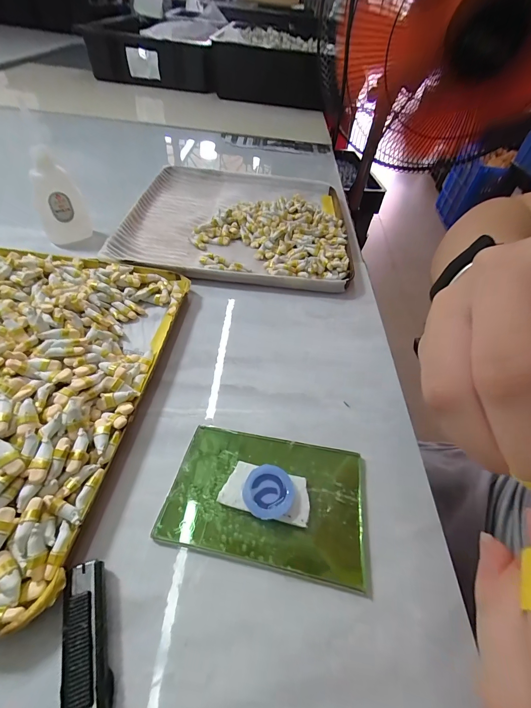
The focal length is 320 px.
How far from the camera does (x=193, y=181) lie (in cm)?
43.4

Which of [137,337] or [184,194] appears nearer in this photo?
[137,337]

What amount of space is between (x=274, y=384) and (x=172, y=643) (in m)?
0.15

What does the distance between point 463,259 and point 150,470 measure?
22.6 cm

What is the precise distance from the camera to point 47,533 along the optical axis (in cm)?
14.7

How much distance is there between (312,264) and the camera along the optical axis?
0.30 metres

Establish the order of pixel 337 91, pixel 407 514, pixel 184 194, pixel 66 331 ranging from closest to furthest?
pixel 407 514 < pixel 66 331 < pixel 184 194 < pixel 337 91

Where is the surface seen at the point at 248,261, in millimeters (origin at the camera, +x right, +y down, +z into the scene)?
(-18, -95, 326)

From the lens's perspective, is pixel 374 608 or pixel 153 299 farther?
pixel 153 299

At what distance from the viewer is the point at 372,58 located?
1.941ft

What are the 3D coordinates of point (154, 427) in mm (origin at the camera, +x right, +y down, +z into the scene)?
(-70, 46, 200)

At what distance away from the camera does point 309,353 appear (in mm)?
253

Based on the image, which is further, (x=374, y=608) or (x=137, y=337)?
(x=137, y=337)

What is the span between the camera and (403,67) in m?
0.66

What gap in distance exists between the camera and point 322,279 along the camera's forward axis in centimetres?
30.7

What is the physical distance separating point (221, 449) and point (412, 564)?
117mm

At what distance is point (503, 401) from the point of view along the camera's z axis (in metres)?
0.09

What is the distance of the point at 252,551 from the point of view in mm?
158

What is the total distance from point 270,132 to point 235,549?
36.21 inches

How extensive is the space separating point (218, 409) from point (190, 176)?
1.202 ft

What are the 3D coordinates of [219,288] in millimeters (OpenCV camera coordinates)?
(-43, -61, 297)

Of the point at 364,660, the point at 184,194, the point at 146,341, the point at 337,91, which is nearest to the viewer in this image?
the point at 364,660

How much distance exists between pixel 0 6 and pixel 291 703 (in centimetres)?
175.6
